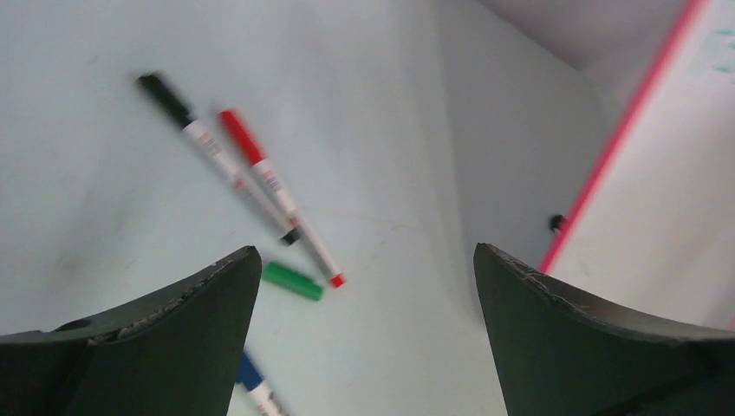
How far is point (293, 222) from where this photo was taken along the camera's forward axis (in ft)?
0.82

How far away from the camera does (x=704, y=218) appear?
1.050 ft

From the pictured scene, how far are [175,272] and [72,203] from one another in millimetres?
63

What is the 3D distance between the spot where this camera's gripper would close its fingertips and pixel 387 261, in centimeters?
14.1

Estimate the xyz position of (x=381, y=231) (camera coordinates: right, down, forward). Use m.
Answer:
(0.009, 0.018, 0.295)

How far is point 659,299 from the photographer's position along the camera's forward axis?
35.6 centimetres

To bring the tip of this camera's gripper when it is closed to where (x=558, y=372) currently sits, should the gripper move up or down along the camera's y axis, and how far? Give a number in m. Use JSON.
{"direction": "down", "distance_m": 0.018}

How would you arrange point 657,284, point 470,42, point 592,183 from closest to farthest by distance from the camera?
point 592,183
point 657,284
point 470,42

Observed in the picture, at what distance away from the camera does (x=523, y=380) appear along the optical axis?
10.1cm

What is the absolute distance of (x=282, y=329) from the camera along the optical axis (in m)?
0.23

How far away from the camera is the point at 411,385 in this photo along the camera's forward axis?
0.26 metres

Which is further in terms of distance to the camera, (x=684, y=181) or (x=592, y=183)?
(x=684, y=181)

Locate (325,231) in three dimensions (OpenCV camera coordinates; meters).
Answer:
(-0.032, 0.017, 0.268)

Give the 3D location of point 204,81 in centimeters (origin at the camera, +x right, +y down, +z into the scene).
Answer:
(-11.6, -8.9, 26.1)

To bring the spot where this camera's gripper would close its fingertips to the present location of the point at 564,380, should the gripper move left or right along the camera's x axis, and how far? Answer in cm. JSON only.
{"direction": "right", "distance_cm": 4.4}

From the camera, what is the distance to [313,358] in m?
0.23

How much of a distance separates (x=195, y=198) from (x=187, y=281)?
137mm

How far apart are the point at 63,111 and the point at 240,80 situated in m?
0.11

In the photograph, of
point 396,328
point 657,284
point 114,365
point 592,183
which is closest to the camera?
point 114,365

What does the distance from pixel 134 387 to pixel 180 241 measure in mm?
159

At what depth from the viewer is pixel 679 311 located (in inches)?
15.32

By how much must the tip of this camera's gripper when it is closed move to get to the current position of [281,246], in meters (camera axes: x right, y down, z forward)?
(-0.057, 0.006, 0.097)

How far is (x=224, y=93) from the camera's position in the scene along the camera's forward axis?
26.5cm

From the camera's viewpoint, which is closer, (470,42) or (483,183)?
(483,183)

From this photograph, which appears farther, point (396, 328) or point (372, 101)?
point (372, 101)

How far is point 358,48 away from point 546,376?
1.115 feet

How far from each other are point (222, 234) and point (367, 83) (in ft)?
0.66
